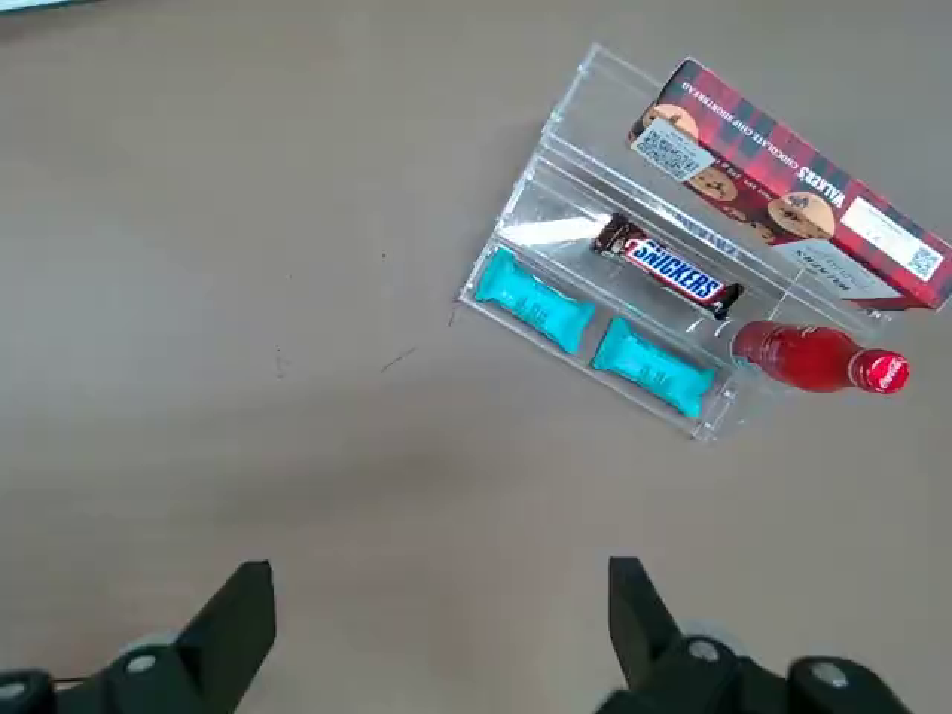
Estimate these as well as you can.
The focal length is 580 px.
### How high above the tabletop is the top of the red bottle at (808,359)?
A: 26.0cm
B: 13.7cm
A: 26.0cm

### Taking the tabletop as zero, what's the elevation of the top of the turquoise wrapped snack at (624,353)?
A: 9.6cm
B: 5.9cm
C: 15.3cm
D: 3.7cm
D: 3.7cm

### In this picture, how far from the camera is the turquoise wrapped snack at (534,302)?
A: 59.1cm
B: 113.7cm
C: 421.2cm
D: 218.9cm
A: 59.1cm

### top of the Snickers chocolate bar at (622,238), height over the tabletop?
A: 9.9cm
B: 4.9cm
A: 9.9cm

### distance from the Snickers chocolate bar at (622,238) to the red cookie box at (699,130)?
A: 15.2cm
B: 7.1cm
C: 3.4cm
A: 15.2cm

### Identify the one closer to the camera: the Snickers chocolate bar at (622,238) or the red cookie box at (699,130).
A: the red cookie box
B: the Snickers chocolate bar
A: the red cookie box

